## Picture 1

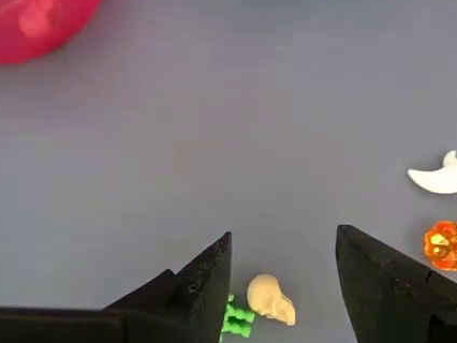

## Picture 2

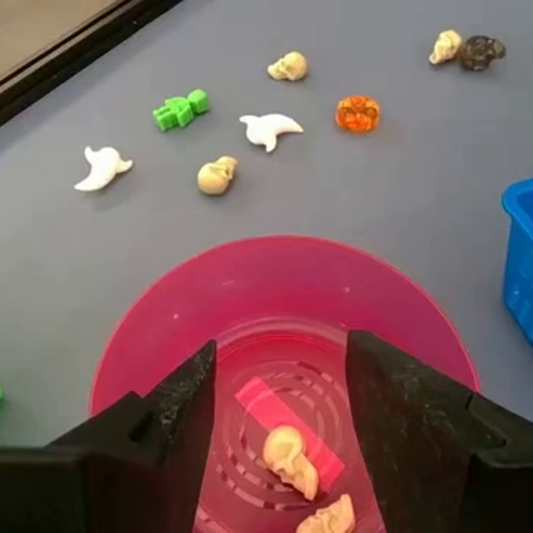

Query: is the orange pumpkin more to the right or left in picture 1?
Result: Right.
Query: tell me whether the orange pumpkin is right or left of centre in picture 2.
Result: Right.
